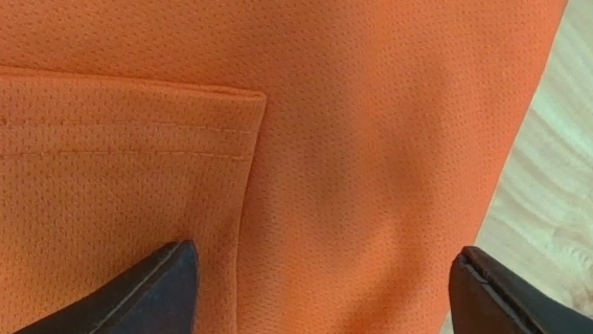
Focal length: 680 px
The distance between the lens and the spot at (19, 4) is 12.4 cm.
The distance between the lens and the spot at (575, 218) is 22.5 cm.
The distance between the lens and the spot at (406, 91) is 16.6 cm.
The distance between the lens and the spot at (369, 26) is 15.7 cm.
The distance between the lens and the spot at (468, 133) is 17.6 cm.
